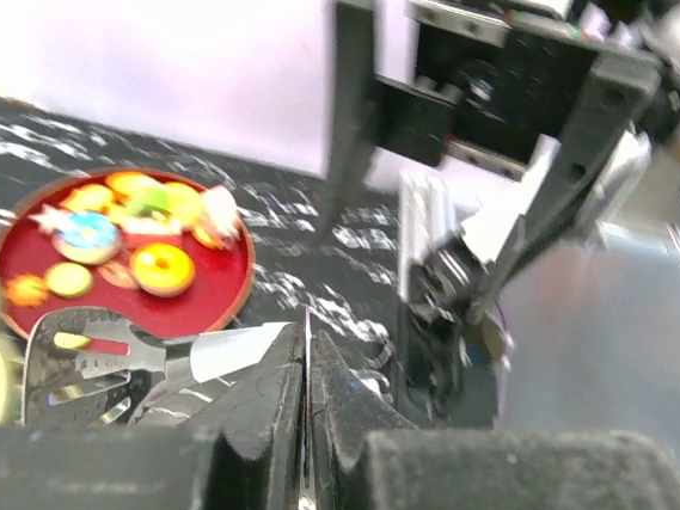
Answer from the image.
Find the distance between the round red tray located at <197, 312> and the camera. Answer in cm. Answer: approx. 62.1 centimetres
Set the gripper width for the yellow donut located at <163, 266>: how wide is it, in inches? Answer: approx. 2.8 inches
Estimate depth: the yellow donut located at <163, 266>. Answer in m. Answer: approx. 0.619 metres
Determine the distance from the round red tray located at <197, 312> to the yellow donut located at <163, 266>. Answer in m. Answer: approx. 0.068 metres
